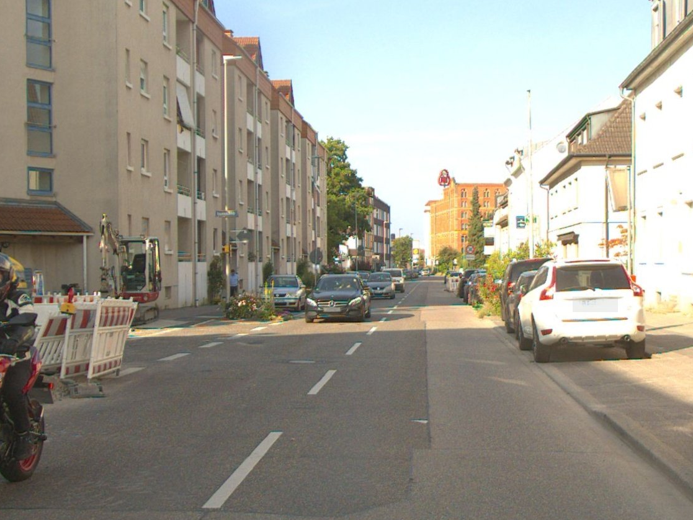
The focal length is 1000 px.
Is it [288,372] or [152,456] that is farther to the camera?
[288,372]

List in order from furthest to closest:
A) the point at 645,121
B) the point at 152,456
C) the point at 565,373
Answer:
the point at 645,121 → the point at 565,373 → the point at 152,456

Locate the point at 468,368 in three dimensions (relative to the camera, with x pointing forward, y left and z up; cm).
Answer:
(1578, -193, -164)

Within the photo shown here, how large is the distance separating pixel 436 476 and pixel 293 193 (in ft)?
234

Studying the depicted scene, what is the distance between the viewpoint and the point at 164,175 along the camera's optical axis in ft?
132

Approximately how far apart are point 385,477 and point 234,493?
115 cm

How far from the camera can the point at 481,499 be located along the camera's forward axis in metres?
6.66

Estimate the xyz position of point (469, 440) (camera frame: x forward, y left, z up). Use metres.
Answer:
(8.93, -1.10, -1.55)

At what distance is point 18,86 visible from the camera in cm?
3334

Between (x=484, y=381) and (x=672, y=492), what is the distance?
706cm

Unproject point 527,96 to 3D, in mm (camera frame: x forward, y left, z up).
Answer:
(32879, -5957, 5147)

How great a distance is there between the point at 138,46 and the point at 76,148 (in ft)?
15.5

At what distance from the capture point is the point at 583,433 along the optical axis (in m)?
9.41

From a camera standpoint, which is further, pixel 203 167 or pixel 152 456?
pixel 203 167

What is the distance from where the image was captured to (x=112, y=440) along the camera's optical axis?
903 cm

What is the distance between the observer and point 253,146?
6061 cm

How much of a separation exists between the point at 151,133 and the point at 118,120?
3.94m

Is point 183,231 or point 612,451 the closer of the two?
point 612,451

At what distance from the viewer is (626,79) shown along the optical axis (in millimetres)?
34038

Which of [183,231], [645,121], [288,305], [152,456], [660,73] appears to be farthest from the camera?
[183,231]

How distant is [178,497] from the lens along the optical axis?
6.70 metres

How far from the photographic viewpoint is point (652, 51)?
98.7 feet

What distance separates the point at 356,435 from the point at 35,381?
3.12 meters
